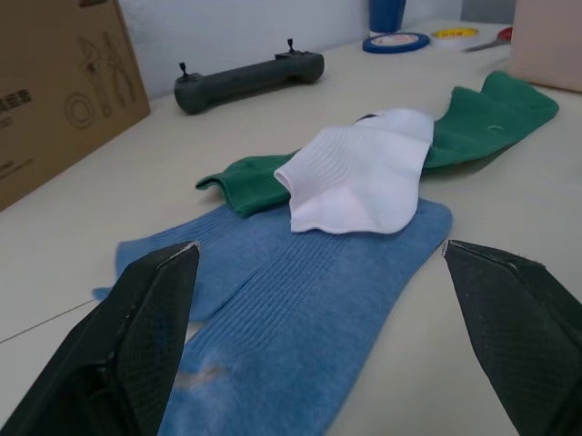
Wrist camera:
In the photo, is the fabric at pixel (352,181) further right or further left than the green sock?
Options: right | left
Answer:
left
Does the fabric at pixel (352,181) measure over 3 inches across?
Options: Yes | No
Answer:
Yes
